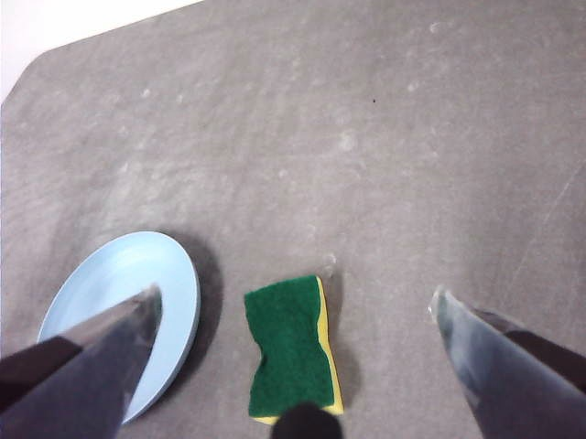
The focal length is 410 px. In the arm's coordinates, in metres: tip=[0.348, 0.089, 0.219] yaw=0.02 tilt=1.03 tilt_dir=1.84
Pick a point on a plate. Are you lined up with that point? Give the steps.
Plate: pixel (139, 260)
Spot straight below the gripper: (406, 413)
Gap right in the image: about -0.267 m
Gap up in the image: about 0.167 m
Image right, in the arm's axes = (cos(yaw), sin(yaw)) = (cos(0.02), sin(0.02)) = (1.000, 0.020)
Image up, in the arm's axes = (-sin(yaw), cos(yaw)) = (-0.020, 1.000)
Move = gap right * image right + gap up * image up = -0.267 * (1.000, 0.020) + 0.167 * (-0.020, 1.000) = (-0.270, 0.162) m
Goal = tip + move = (0.348, 0.089) + (-0.270, 0.162) = (0.078, 0.251) m
Distance to move = sqrt((-0.270)^2 + 0.162^2) = 0.315 m
Lined up (within 0.02 m)? 0.315 >= 0.02, so no
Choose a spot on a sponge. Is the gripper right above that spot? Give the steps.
Sponge: pixel (286, 311)
Spot straight below the gripper: (406, 413)
Gap right in the image: about -0.078 m
Gap up in the image: about 0.071 m
Image right, in the arm's axes = (cos(yaw), sin(yaw)) = (cos(0.02), sin(0.02)) = (1.000, 0.020)
Image up, in the arm's axes = (-sin(yaw), cos(yaw)) = (-0.020, 1.000)
Move = gap right * image right + gap up * image up = -0.078 * (1.000, 0.020) + 0.071 * (-0.020, 1.000) = (-0.079, 0.069) m
Goal = tip + move = (0.348, 0.089) + (-0.079, 0.069) = (0.269, 0.158) m
Distance to move = sqrt((-0.079)^2 + 0.069^2) = 0.105 m
Lined up (within 0.02 m)? 0.105 >= 0.02, so no
